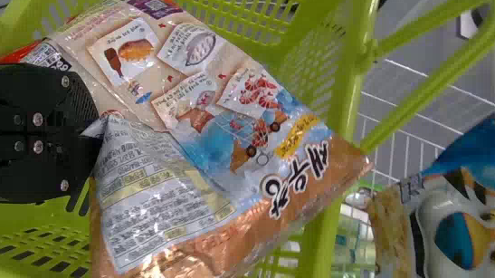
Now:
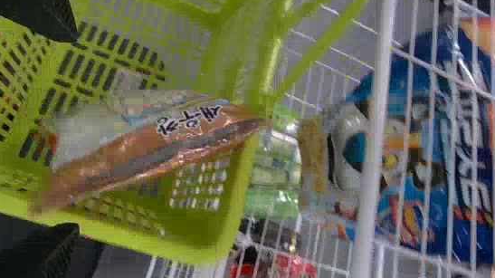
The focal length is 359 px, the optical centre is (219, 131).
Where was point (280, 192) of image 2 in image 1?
[345, 274]
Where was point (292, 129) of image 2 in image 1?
[358, 199]
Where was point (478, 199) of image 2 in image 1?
out of view
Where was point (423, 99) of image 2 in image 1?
out of view
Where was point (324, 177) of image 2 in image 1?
[410, 268]
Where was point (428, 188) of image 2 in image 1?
out of view
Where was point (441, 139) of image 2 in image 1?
out of view
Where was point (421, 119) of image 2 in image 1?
out of view
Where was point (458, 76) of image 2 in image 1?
out of view
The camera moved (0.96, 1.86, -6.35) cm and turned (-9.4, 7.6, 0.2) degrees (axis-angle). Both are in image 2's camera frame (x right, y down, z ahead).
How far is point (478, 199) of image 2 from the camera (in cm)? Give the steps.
Same point in image 1: out of view, so can't triangulate
Depth by eye ≈ 35.1 cm
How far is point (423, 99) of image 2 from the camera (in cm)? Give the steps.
Same point in image 1: out of view, so can't triangulate
Depth by eye ≈ 41.0 cm
